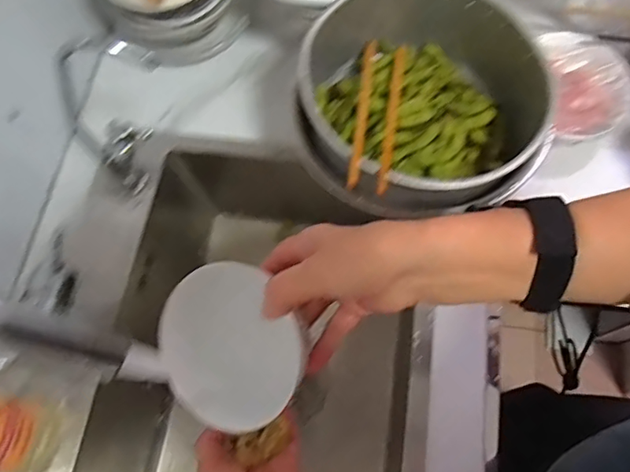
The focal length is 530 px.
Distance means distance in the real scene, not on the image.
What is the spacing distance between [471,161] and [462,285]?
0.755 feet

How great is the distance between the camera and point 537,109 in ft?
1.743

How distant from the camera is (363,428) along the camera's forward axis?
65.0cm

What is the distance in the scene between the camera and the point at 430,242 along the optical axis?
302 mm

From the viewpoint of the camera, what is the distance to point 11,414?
455mm

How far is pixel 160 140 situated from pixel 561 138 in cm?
44.9

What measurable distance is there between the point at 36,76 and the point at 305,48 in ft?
0.989

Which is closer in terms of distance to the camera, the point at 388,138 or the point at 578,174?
the point at 388,138

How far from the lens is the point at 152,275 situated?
632 millimetres

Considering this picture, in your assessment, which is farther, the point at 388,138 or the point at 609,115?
the point at 609,115

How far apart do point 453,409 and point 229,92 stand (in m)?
0.441

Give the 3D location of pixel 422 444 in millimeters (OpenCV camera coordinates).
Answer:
(102, 193, 489)

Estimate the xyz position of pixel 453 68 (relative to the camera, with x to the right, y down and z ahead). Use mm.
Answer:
(159, -190, 580)

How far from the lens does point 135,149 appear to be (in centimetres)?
58.5

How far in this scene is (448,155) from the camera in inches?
19.02

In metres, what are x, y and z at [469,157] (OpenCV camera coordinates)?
(0.153, -0.077, 0.504)

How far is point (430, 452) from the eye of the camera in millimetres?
486

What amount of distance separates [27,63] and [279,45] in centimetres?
27.5

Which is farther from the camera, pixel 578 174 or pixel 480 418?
pixel 578 174

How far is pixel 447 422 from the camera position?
49.4cm

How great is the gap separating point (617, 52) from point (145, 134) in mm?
533
